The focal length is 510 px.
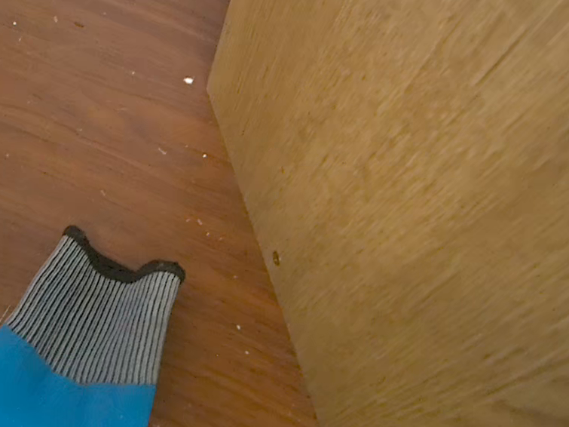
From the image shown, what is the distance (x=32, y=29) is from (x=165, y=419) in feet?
0.89

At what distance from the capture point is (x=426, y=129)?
180 millimetres

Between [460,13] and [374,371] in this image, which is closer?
[460,13]

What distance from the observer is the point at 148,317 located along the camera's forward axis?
23.5cm

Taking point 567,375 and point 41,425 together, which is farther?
point 41,425

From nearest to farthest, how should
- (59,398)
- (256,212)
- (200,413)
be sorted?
(59,398) < (200,413) < (256,212)

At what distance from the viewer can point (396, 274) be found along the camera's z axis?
0.20 m

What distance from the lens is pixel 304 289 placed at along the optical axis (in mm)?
266

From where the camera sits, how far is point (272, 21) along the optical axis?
0.26 m

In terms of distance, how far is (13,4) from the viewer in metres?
0.34

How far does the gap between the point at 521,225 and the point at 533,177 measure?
0.01 m

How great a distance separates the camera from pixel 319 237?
24.7 cm

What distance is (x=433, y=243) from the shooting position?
0.610 ft

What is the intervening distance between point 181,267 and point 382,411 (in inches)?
4.14

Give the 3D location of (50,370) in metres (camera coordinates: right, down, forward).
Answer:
(-0.103, 0.065, 0.214)

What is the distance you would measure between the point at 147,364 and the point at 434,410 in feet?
0.37

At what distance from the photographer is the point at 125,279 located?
0.838 ft

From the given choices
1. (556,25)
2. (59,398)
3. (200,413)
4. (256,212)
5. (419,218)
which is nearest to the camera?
(556,25)

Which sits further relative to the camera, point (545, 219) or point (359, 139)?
point (359, 139)

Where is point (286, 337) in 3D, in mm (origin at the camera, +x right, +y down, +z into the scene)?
(-2, 61, 285)

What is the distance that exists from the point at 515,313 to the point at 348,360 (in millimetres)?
91

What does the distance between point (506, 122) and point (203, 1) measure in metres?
0.32

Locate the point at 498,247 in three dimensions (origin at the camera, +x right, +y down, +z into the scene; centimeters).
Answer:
(5.8, 0.8, 16.4)
